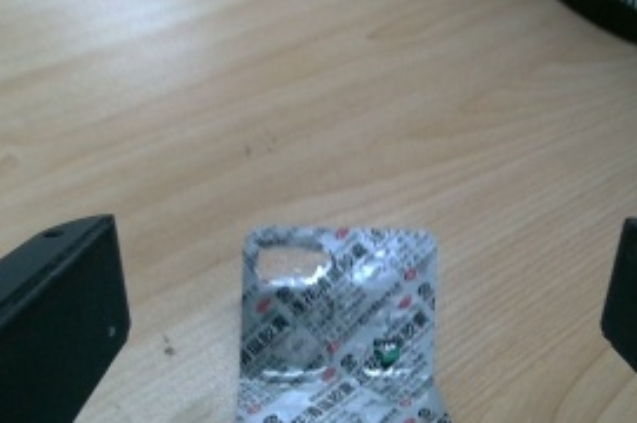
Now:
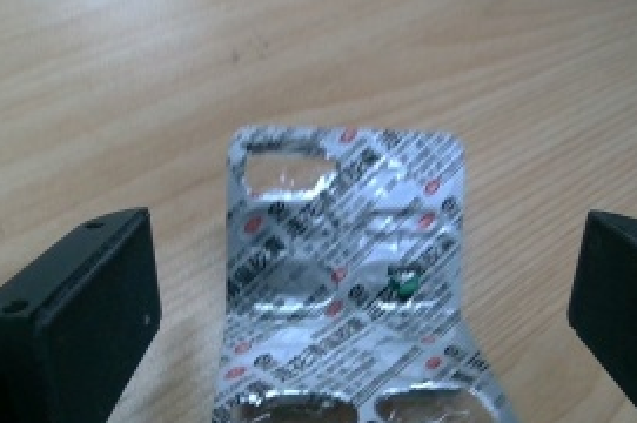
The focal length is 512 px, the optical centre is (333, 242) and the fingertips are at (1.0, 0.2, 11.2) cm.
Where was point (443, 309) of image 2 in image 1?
[418, 375]
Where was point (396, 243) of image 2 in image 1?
[380, 320]
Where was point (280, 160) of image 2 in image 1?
[287, 253]
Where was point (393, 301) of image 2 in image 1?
[378, 369]
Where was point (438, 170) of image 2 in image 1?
[415, 261]
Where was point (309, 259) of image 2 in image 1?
[308, 334]
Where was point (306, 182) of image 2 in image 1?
[307, 270]
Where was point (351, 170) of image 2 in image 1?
[343, 261]
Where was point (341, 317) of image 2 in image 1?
[334, 381]
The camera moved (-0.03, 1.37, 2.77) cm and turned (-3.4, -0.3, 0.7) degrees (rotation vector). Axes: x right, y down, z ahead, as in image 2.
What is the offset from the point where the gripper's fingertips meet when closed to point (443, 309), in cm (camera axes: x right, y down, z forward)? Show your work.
Match in image 1: (418, 375)
Lens distortion: small
With the camera's turn undone = (418, 375) rotated by (3.4, 0.3, -0.7) degrees = (421, 342)
Shift in y = 342 − 309 = 33 px
Pixels from centre = 342 − 242 = 100 px
Depth = (focal length × move down − pixels from centre × move ahead) ÷ shift = (512 × 1.37 − 100 × 2.77) ÷ 33 = (701.44 − 277) ÷ 33 = 424.44 ÷ 33 = 12.9 cm
Right of the camera = (x − centre x) × depth ÷ focal length = (443 − 333) × 12.9 ÷ 512 = 2.8 cm
Down from the camera = (y − centre y) × depth ÷ focal length = (309 − 242) × 12.9 ÷ 512 = 1.7 cm
Offset = (right, down, depth) − fingertips = (2.8, 1.7, 12.9) − (1.0, 0.2, 11.2) = (1.8, 1.5, 1.7) cm
Between the fingers? no
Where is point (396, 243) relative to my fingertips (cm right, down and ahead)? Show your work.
Match in image 1: (380, 320)
Lens distortion: small
With the camera's turn undone = (380, 320) rotated by (3.4, 0.3, -0.7) degrees = (383, 289)
Shift in y = 289 − 243 = 46 px
Pixels from centre = 289 − 242 = 47 px
Depth = (focal length × move down − pixels from centre × move ahead) ÷ shift = (512 × 1.37 − 47 × 2.77) ÷ 46 = (701.44 − 130.19) ÷ 46 = 571.25 ÷ 46 = 12.4 cm
Right of the camera = (x − centre x) × depth ÷ focal length = (396 − 333) × 12.4 ÷ 512 = 1.5 cm
Down from the camera = (y − centre y) × depth ÷ focal length = (243 − 242) × 12.4 ÷ 512 = 0.0 cm
Offset = (right, down, depth) − fingertips = (1.5, 0.0, 12.4) − (1.0, 0.2, 11.2) = (0.5, -0.2, 1.2) cm
Between the fingers? maybe
